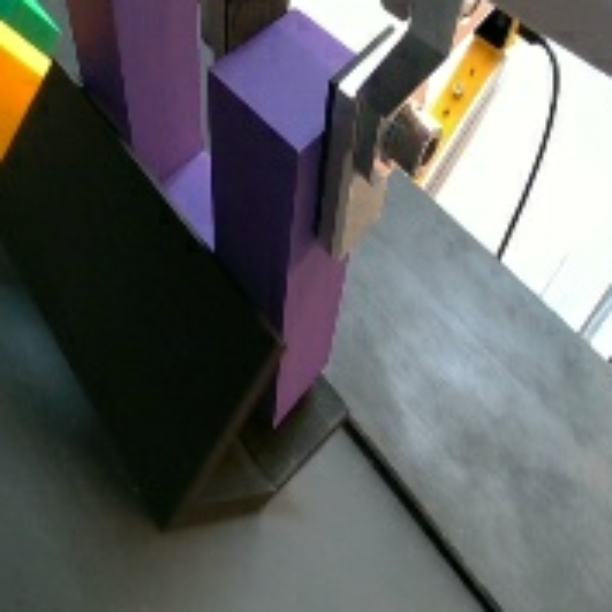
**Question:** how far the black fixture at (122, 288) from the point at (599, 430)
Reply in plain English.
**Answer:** From the black fixture at (122, 288) to the point at (599, 430) it is 14.2 inches.

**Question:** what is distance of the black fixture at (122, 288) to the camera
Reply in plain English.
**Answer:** The black fixture at (122, 288) has a depth from the camera of 6.1 inches.

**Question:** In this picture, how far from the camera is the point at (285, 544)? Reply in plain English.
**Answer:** The camera depth at the point at (285, 544) is 7.4 inches.

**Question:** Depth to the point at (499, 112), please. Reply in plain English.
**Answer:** The point at (499, 112) lies at roughly 23.3 inches from the camera.

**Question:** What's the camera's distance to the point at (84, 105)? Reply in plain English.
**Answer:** The point at (84, 105) lies at roughly 6.7 inches from the camera.

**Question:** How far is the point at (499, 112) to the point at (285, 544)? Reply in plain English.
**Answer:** Between the point at (499, 112) and the point at (285, 544), the distance is 19.9 inches.

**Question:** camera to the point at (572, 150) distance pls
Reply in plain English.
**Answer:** The estimated depth of the point at (572, 150) from the camera is 22.1 inches.

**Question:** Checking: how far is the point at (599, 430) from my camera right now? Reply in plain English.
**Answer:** The z-distance from the camera to the point at (599, 430) is 15.6 inches.

